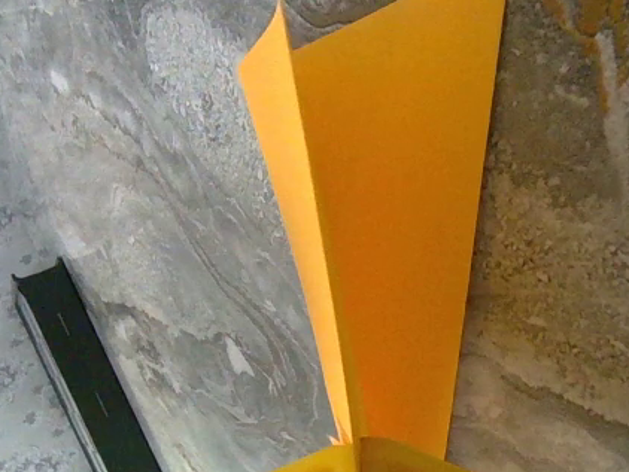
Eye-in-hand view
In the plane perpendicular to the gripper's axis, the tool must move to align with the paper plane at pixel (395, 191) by 6 mm right and 38 mm up.
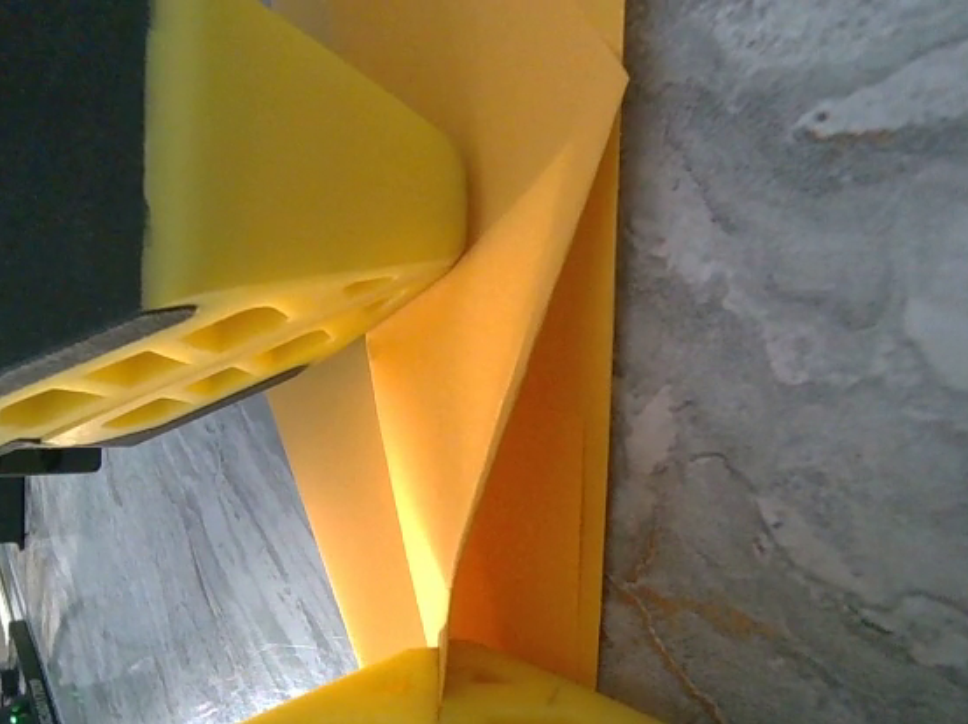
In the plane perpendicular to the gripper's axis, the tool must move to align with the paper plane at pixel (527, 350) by 10 mm right and 44 mm up.
